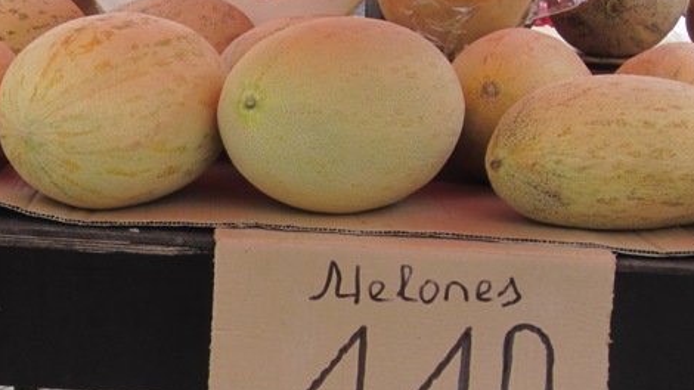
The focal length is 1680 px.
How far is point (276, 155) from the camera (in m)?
1.636
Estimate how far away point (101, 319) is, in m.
1.655
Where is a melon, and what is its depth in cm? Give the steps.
Pixel: (340, 114)
Endpoints: (219, 123), (461, 105)
Apparent size = √((461 − 219)² + (123 − 105)²) = 243 px
Actual size ≈ 23.7 cm
Distance = focal length × actual size ÷ apparent size = 1680 × 23.7 ÷ 243 = 163.9 cm
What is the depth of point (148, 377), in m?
1.663
